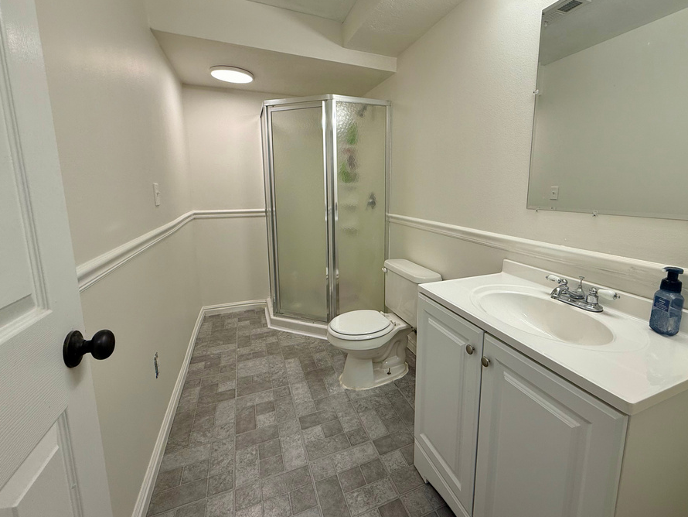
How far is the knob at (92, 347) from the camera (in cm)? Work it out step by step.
Edge pixels: (62, 352), (115, 338)
Actual span ≈ 10.4 cm
Span in pixels = √((115 − 62)² + (352 − 338)²) = 55 px
Focal length ≈ 320 px
Distance = focal length × actual span ÷ span in pixels = 320 × 10.4 ÷ 55 = 60.5 cm
